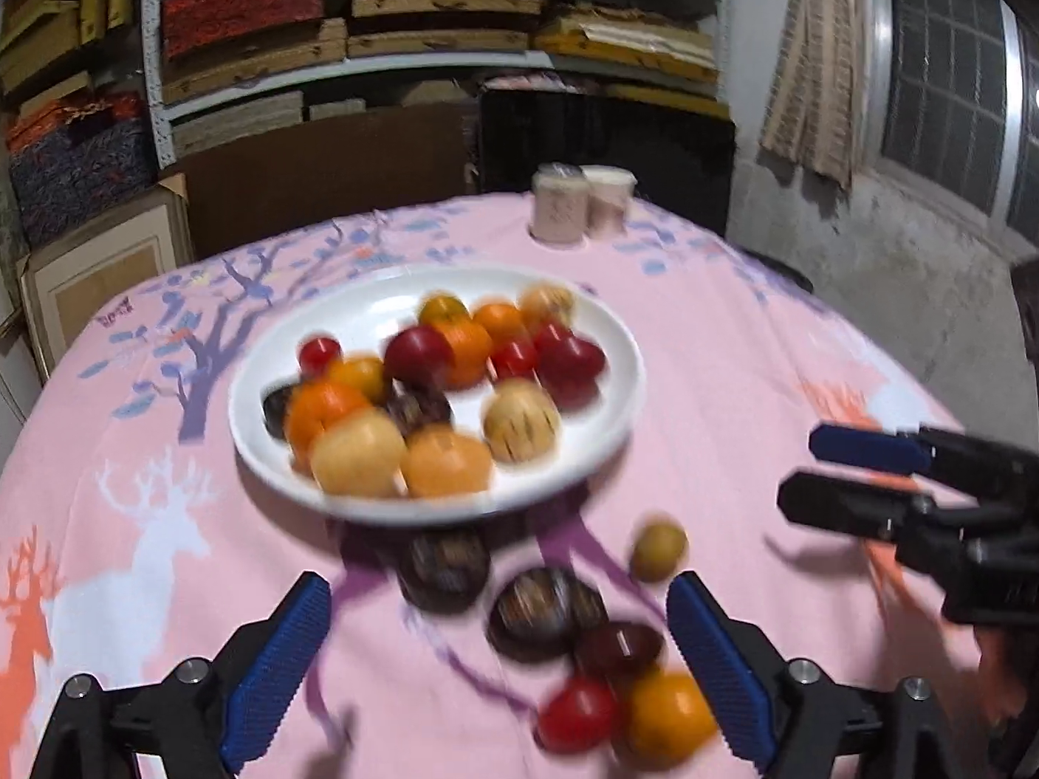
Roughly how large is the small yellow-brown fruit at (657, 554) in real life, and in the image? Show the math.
Real size ≈ 3.2 cm
Edges: (649, 584), (669, 516)
Apparent size = √((669 - 649)² + (584 - 516)²) = 71 px
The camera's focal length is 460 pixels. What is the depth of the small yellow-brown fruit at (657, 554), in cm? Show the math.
Depth = focal length × real size / apparent size = 460 × 3.2 / 71 = 20.7 cm
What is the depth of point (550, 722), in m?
0.141
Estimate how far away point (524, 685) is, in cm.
16.7
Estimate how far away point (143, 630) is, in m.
0.162
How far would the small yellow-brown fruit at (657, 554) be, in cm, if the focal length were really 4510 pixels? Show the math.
Depth = focal length × real size / apparent size = 4510 × 3.2 / 71 = 203.3 cm
